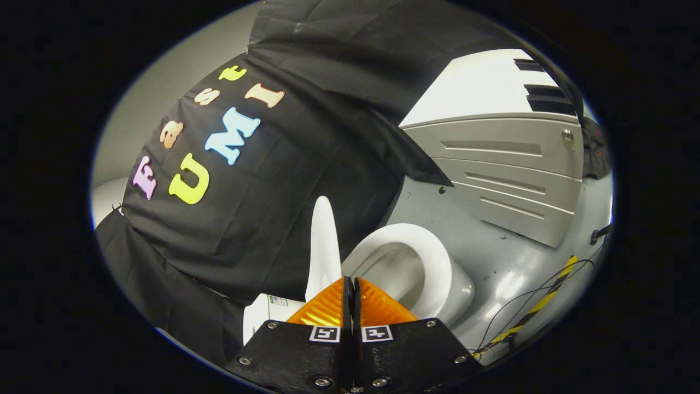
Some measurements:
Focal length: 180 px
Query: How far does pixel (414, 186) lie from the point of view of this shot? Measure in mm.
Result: About 1053 mm.
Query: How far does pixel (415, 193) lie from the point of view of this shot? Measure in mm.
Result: About 1015 mm.
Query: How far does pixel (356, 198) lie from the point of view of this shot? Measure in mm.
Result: About 1113 mm.
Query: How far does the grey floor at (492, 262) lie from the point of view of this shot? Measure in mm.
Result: About 488 mm.
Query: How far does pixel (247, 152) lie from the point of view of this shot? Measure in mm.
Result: About 891 mm.
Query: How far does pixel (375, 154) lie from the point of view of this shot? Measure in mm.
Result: About 1156 mm.
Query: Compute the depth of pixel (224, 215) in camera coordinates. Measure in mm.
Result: About 850 mm.
